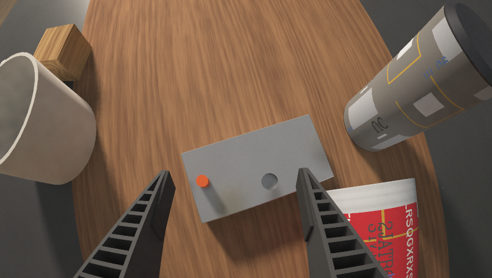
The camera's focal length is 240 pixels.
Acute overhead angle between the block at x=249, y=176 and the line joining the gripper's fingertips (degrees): 18
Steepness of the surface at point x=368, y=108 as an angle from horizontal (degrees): 90
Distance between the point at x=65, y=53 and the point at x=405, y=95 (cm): 26.4
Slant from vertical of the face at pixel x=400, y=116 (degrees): 0
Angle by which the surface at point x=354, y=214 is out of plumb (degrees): 40
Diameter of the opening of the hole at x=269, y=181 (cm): 1.1
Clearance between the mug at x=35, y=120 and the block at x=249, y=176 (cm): 8.5
